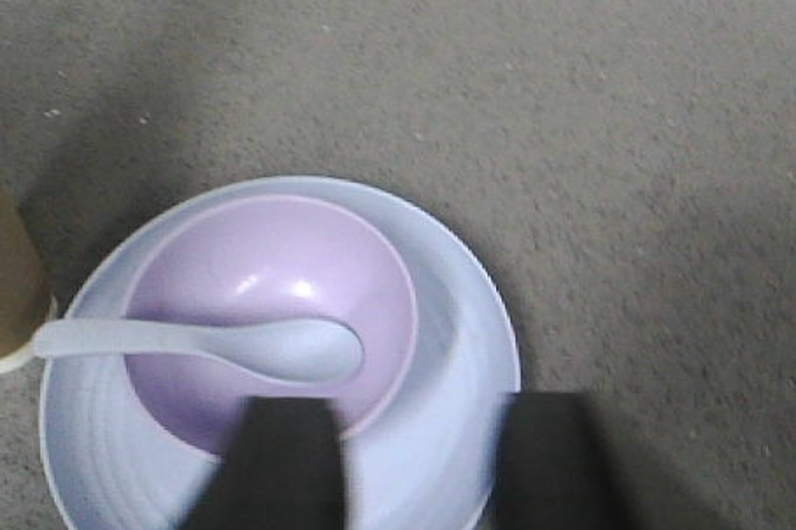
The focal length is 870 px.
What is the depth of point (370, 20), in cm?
57.5
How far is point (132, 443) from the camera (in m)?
0.41
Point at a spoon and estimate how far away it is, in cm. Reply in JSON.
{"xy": [305, 350], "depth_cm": 42.7}
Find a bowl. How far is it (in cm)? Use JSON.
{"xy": [270, 257], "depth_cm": 43.6}
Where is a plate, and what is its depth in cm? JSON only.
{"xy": [127, 481], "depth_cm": 39.5}
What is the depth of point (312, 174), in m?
0.50
